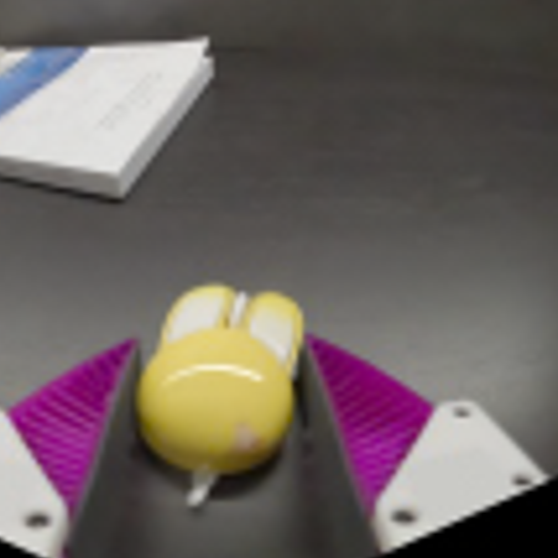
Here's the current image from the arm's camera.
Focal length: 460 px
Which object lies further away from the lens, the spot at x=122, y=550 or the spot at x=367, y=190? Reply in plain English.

Probably the spot at x=367, y=190.

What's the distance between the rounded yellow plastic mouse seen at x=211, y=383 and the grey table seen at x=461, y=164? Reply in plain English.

roughly 30.0 cm

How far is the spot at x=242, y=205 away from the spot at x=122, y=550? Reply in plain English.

It comes to 22.1 cm.

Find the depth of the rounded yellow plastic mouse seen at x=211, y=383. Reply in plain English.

14.0 cm or so.

